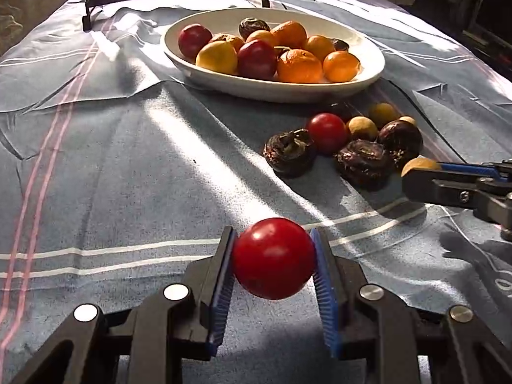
To move the blue striped cloth near [89, 153] off the picture by the shortest route, should it be slid right or left?
=> left
If the camera panned right, would the white plate near [366, 81]'s distance from the centre of the view grow?
=> no
To push the blue striped cloth near [89, 153] off the nearer of the photo's left and right edges, which side of it do I poke, left or right?
=> right
